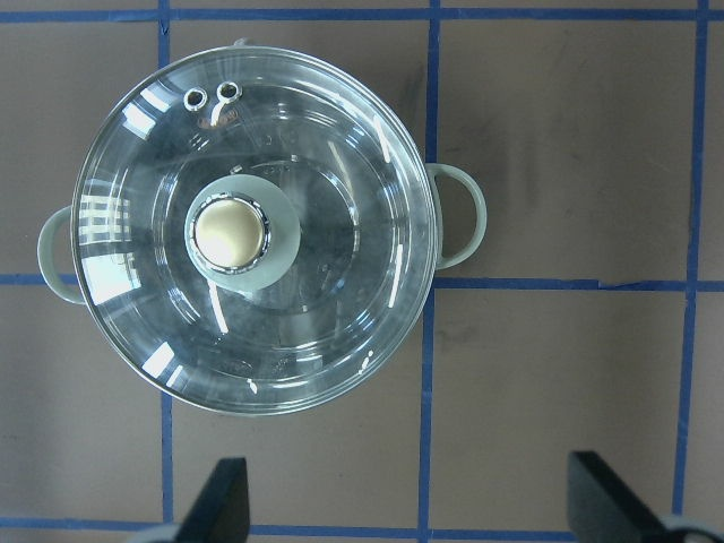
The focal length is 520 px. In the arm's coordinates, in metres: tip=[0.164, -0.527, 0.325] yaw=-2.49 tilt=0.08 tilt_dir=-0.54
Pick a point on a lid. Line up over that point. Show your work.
Lid: pixel (255, 242)
Spot straight below the gripper: (393, 357)
Offset right in the image ≈ -0.074 m
Offset up in the image ≈ 0.073 m
Image right, in the arm's axes = (cos(yaw), sin(yaw)) = (cos(-2.49), sin(-2.49)) = (-0.795, -0.606)
Image up, in the arm's axes = (-sin(yaw), cos(yaw)) = (0.606, -0.795)
Move = offset right × image right + offset up × image up = -0.074 × (-0.795, -0.606) + 0.073 × (0.606, -0.795) = (0.103, -0.013) m
New position = tip + move = (0.164, -0.527) + (0.103, -0.013) = (0.267, -0.540) m
Distance to move = √(0.103² + (-0.013)²) = 0.104 m
Lined up already (within 0.02 m)? 0.104 ≥ 0.02, so no
